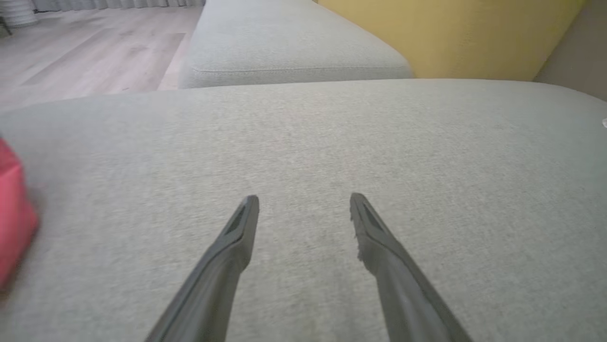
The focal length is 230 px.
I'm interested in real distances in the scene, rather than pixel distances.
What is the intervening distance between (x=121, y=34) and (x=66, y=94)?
1.125m

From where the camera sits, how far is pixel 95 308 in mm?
112

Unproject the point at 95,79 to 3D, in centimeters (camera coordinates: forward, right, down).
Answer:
(118.3, -110.2, -53.9)

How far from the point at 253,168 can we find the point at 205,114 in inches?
4.31

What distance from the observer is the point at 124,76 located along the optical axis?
1.215 meters

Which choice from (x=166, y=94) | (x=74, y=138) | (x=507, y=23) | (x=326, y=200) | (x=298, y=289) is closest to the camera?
(x=298, y=289)

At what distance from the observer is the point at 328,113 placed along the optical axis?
0.254 meters

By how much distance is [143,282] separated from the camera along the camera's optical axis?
12.2cm

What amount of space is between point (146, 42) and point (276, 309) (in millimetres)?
2219

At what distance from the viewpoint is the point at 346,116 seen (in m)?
0.250

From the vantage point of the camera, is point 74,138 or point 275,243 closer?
point 275,243

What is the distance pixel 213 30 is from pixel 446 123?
0.619 m

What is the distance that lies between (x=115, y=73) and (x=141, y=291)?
1.597 m

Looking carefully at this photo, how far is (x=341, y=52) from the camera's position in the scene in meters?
0.532

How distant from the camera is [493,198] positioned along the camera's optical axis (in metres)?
0.175

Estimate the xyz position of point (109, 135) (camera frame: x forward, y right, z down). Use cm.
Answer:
(21.3, -18.3, -4.3)

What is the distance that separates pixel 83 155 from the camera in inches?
7.53

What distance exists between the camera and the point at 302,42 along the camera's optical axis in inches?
21.21

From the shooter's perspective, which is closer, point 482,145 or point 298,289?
point 298,289

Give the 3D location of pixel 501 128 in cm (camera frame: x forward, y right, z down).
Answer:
(25.1, 22.1, -5.9)

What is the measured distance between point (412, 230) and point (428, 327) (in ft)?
0.342

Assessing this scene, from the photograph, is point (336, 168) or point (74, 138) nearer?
point (336, 168)

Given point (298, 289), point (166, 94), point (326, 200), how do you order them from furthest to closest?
point (166, 94) → point (326, 200) → point (298, 289)
